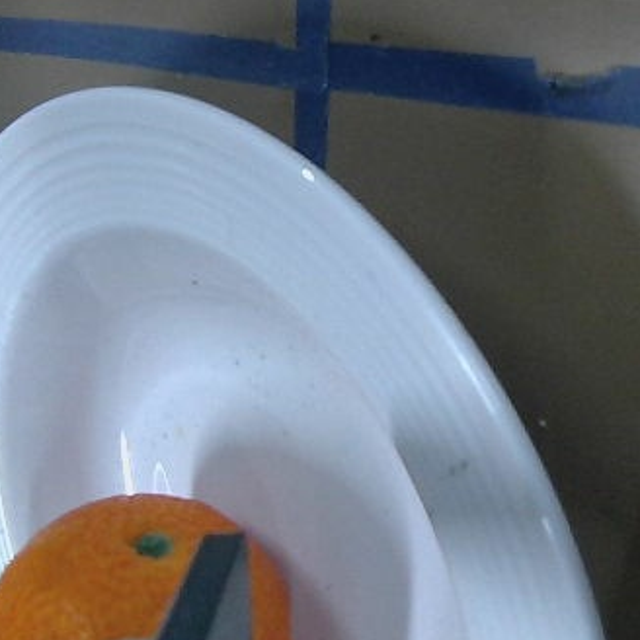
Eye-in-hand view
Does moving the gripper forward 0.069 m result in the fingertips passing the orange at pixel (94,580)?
Yes.
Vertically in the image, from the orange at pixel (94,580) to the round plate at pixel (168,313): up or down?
up
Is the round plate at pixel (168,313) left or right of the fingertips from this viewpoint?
left
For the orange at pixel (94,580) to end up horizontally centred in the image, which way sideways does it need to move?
right
